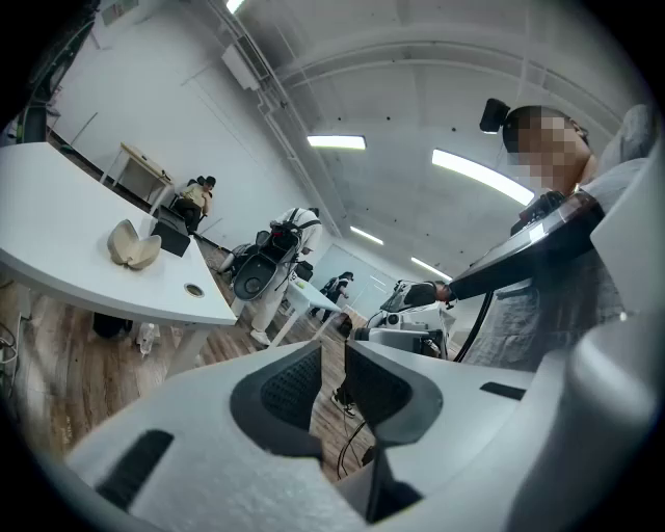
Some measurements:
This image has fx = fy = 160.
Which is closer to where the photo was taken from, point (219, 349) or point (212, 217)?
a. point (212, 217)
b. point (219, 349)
b. point (219, 349)
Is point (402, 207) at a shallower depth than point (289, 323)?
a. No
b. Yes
a. No
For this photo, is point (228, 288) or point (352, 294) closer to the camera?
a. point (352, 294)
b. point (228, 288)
b. point (228, 288)
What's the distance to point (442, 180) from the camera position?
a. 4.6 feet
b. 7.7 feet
b. 7.7 feet
